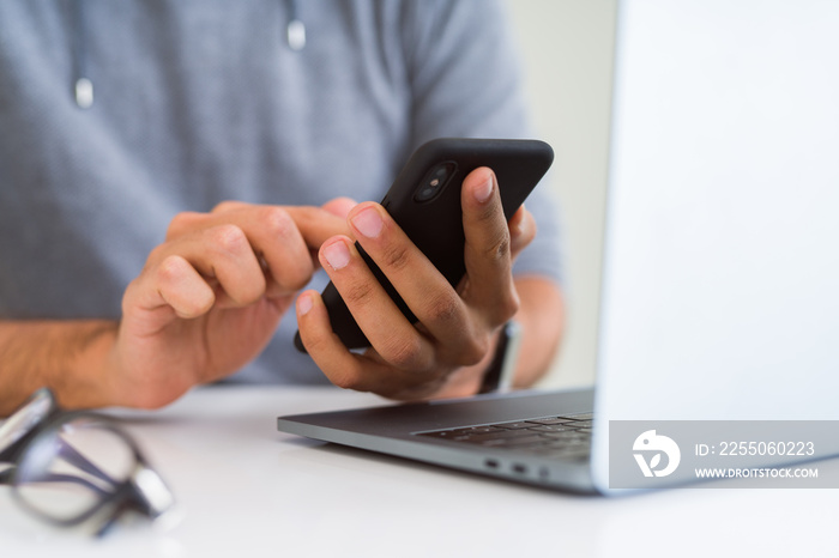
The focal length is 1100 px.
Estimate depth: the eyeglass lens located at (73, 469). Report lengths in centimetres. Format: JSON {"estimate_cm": 48}
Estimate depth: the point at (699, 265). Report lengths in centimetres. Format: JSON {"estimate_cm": 47}
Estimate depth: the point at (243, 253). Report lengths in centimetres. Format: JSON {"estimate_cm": 64}
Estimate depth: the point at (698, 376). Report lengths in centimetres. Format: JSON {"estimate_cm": 47}
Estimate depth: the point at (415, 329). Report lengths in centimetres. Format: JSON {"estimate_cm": 63}
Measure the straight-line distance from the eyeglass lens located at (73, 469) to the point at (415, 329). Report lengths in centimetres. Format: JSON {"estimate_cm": 22}
